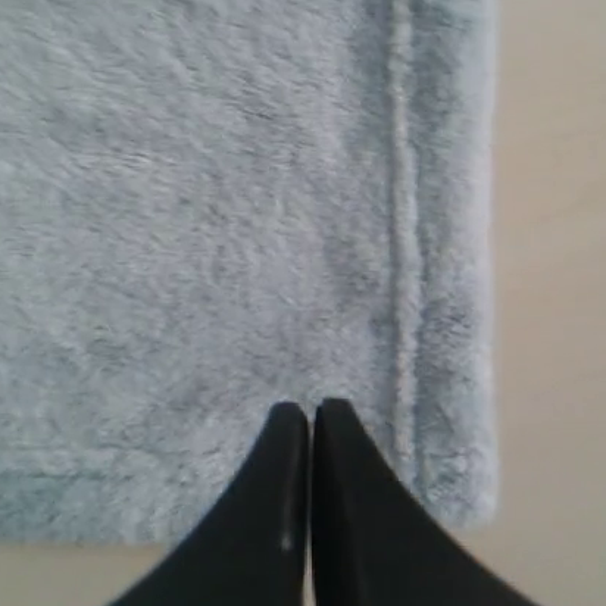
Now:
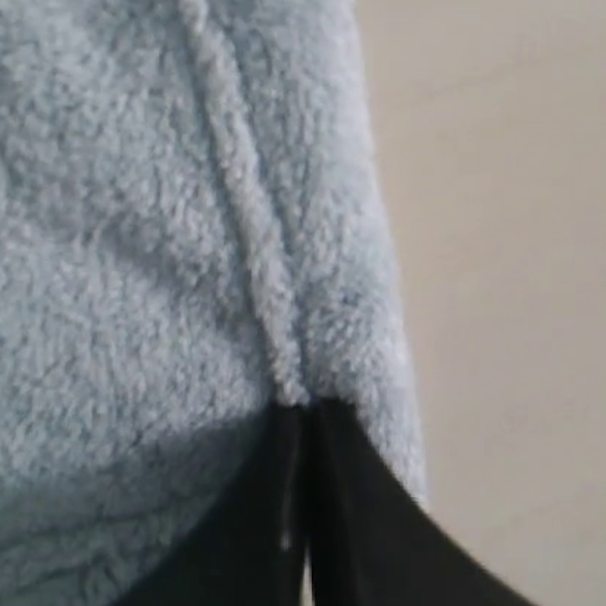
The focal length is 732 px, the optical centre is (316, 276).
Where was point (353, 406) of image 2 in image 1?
moved
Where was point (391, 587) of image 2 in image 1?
on the gripper
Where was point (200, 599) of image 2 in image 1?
on the gripper
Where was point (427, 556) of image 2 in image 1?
on the gripper
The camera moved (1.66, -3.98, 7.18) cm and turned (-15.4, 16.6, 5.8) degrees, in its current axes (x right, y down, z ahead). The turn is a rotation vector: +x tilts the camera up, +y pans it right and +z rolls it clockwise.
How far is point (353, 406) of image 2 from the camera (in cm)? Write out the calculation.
In image 1: it moved, so can't triangulate
Estimated depth ≈ 11.6 cm
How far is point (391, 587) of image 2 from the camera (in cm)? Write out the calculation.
In image 1: it moves with the camera, so can't triangulate
Estimated depth ≈ 7.0 cm
